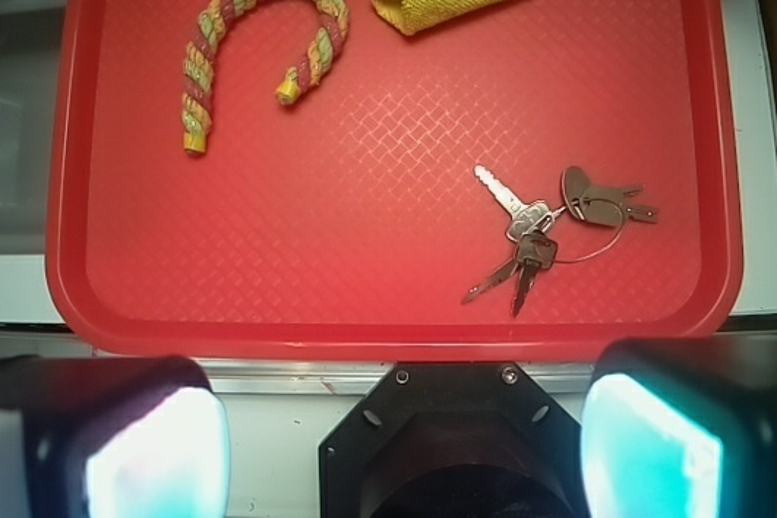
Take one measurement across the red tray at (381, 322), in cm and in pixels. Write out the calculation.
Real size ≈ 40.8 cm
Edges: (56, 116), (730, 116)
Apparent size = 730 − 56 = 674 px
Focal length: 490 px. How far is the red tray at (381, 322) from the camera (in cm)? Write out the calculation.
Depth = focal length × real size / apparent size = 490 × 40.8 / 674 = 29.7 cm
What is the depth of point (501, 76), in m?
0.295
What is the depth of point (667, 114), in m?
0.291
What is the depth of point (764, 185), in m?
0.293
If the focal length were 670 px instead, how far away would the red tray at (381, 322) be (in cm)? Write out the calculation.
Depth = focal length × real size / apparent size = 670 × 40.8 / 674 = 40.6 cm
